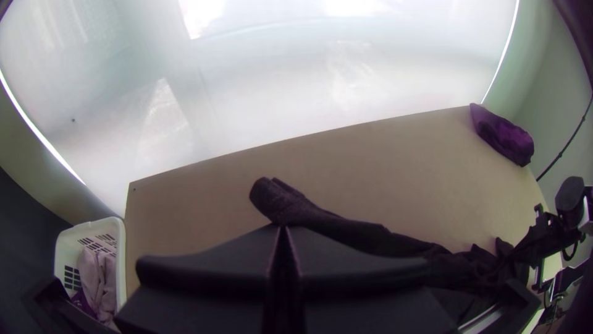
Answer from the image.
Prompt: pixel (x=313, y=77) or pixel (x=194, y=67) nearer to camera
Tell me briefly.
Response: Pixel (x=194, y=67), I think.

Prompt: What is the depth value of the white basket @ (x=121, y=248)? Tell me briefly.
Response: Maybe 34 centimeters.

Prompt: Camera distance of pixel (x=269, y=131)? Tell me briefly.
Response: It's roughly 60 centimeters from the lens.

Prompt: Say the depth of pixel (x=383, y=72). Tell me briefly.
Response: That's 50 centimeters.

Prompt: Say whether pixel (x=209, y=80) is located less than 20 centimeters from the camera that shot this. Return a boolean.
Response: False

